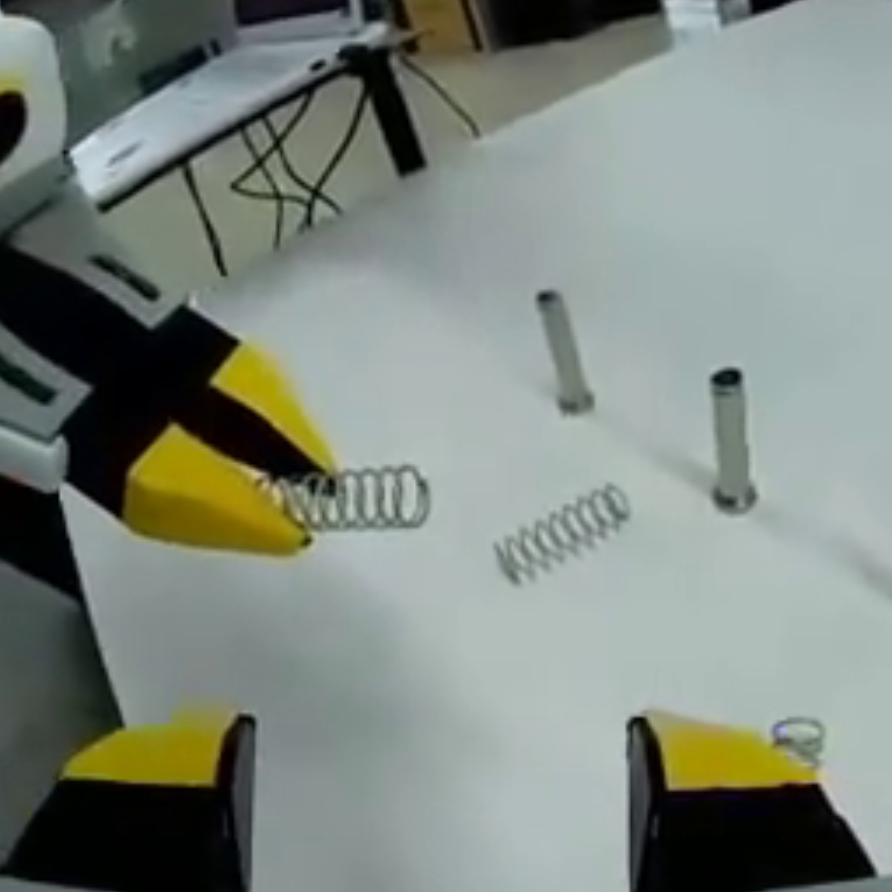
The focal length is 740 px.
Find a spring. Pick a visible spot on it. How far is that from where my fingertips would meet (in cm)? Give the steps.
Where the fingertips would meet: at (446, 742), depth ≈ 12.5 cm
Spring: at (585, 519), depth ≈ 28.1 cm
Forward = object depth - fingertip depth = 28.1 - 12.5 = 15.6 cm
Right of the fingertips ≈ 5.9 cm
Down from the fingertips ≈ -1.7 cm
Straight-line distance = sqrt(forward^2 + right^2 + down^2) = sqrt(15.6^2 + 5.9^2 + (-1.7)^2) = 16.8 cm
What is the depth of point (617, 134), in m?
0.610
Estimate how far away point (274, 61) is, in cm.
59.6
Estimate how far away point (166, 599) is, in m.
0.322
